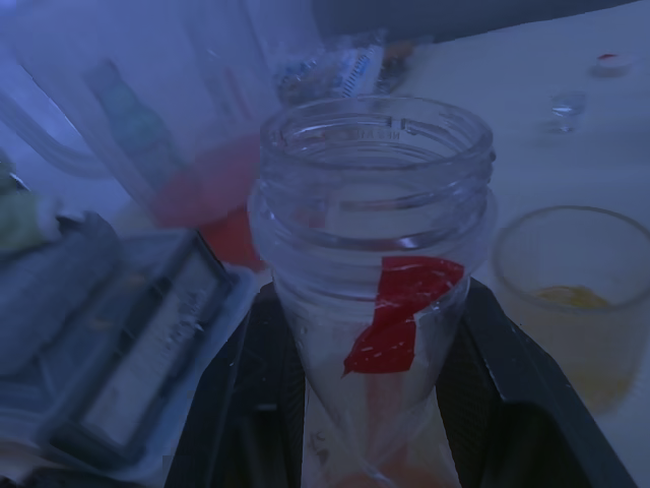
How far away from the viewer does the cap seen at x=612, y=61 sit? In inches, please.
17.3
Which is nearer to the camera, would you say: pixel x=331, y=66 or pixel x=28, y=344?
pixel x=28, y=344
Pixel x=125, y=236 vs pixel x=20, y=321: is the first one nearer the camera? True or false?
False
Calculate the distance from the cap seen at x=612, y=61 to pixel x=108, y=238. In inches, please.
21.3
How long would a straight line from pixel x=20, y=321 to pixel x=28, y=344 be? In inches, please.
0.6
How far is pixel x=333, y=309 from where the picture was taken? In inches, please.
2.4
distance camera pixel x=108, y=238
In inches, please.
11.5
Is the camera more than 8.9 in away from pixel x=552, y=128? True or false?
True
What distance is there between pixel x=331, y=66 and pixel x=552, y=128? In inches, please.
11.4
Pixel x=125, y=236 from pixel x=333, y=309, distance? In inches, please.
12.3
